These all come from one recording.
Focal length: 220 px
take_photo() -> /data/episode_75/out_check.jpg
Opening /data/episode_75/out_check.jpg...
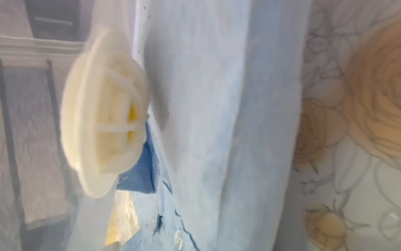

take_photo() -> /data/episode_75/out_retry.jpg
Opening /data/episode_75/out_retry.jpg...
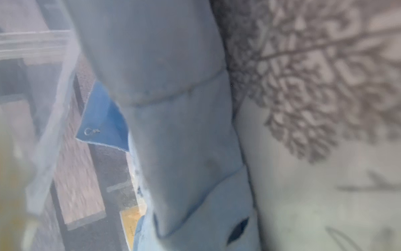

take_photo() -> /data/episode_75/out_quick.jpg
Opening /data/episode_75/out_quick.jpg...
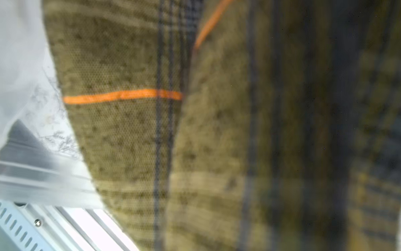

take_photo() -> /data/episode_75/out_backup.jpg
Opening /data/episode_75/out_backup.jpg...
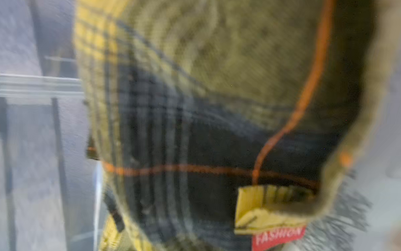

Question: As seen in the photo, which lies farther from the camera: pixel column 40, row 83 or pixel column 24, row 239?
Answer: pixel column 40, row 83

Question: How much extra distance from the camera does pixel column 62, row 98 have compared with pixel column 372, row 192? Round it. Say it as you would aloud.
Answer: fifty-three centimetres

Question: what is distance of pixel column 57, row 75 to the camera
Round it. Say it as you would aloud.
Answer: fifty-seven centimetres

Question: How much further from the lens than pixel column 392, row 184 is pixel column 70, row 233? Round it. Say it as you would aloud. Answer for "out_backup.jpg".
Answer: forty-six centimetres

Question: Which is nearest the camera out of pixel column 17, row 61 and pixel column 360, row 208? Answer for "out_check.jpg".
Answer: pixel column 360, row 208

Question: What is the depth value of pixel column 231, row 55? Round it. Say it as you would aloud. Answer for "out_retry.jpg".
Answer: six centimetres

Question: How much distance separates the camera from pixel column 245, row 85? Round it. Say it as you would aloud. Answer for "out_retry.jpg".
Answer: six centimetres

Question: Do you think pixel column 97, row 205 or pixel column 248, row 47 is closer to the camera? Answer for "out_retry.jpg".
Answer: pixel column 248, row 47

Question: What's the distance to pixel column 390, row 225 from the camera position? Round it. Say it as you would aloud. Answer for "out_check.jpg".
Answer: six centimetres

